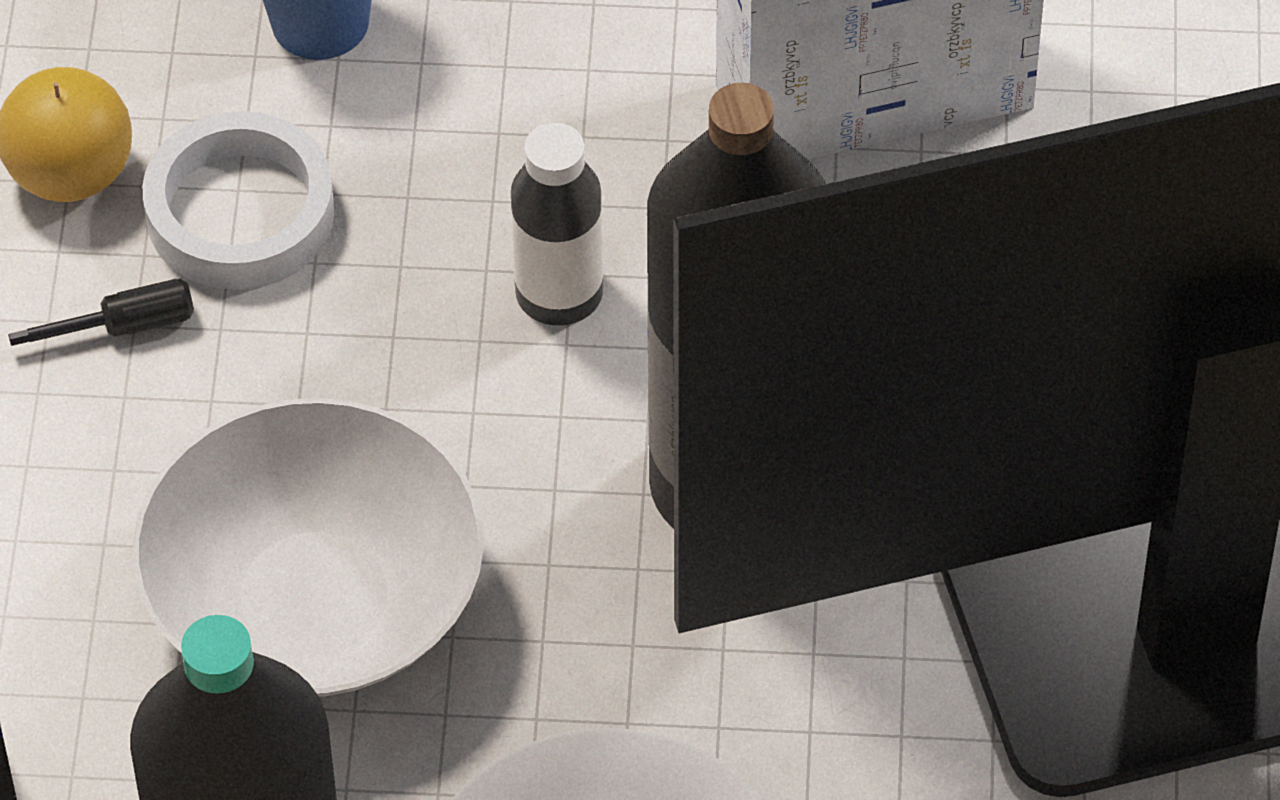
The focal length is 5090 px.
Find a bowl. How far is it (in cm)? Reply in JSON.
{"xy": [313, 538], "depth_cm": 257.7}
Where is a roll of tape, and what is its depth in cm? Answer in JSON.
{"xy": [227, 143], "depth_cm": 270.8}
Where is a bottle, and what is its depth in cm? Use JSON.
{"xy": [557, 228], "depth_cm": 258.4}
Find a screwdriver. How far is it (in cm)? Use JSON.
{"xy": [123, 313], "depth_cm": 263.6}
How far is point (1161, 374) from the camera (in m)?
2.353
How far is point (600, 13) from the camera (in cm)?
277.1
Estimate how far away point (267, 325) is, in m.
2.656
